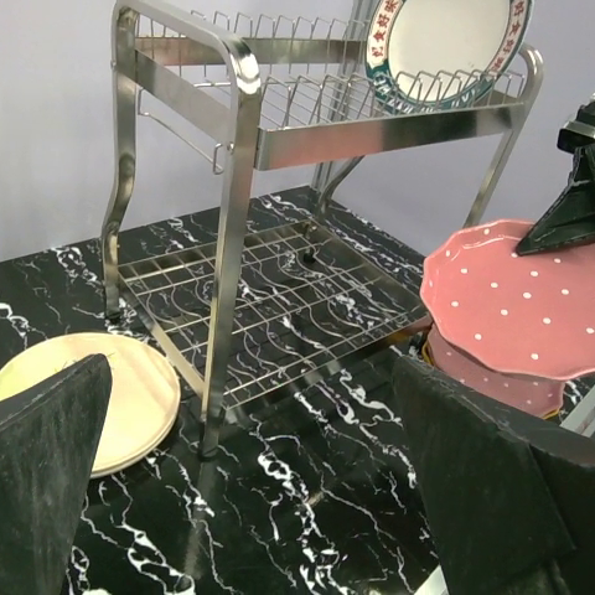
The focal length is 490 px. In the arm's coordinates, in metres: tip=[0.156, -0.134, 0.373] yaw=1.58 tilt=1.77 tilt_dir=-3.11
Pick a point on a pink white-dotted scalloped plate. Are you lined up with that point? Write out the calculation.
Pink white-dotted scalloped plate: pixel (567, 315)
Spot straight below the gripper: below the image
Offset right in the image: about 0.308 m
Offset up in the image: about 0.238 m
Image right, in the arm's axes = (cos(yaw), sin(yaw)) = (cos(1.58), sin(1.58)) = (-0.009, 1.000)
Image up, in the arm's axes = (-sin(yaw), cos(yaw)) = (-1.000, -0.009)
Move = offset right * image right + offset up * image up = 0.308 * (-0.009, 1.000) + 0.238 * (-1.000, -0.009) = (-0.241, 0.306) m
New position = tip + move = (0.156, -0.134) + (-0.241, 0.306) = (-0.085, 0.172) m
Distance to move = sqrt((-0.241)^2 + 0.306^2) = 0.390 m
Lined up (within 0.02 m)? 0.390 >= 0.02, so no
